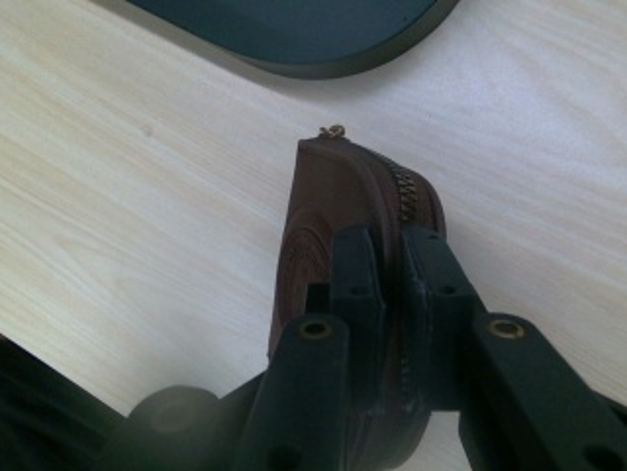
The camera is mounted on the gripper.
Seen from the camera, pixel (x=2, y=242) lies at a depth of 10.0 inches.
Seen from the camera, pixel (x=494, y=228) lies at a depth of 7.2 inches.
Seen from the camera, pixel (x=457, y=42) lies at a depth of 7.0 inches.
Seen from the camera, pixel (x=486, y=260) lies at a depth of 7.3 inches.
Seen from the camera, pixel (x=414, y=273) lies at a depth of 3.4 inches.
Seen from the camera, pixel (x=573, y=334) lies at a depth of 7.1 inches.
